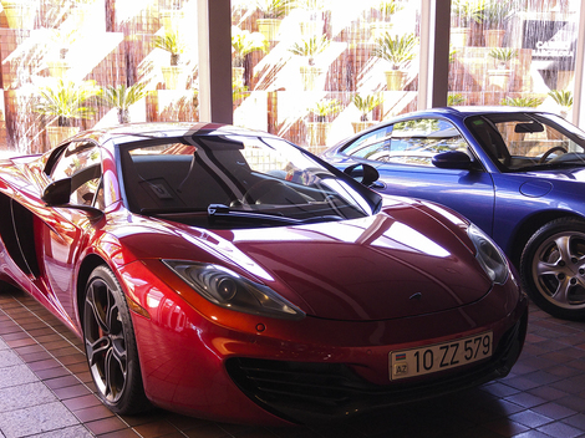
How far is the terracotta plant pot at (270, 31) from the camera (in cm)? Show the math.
Endpoints: (256, 22), (281, 22)
Actual span ≈ 25.3 cm
Span in the image = 281 - 256 = 25 px
Focal length ≈ 690 px
Depth = focal length * actual span / span in the image = 690 * 25.3 / 25 = 698.3 cm
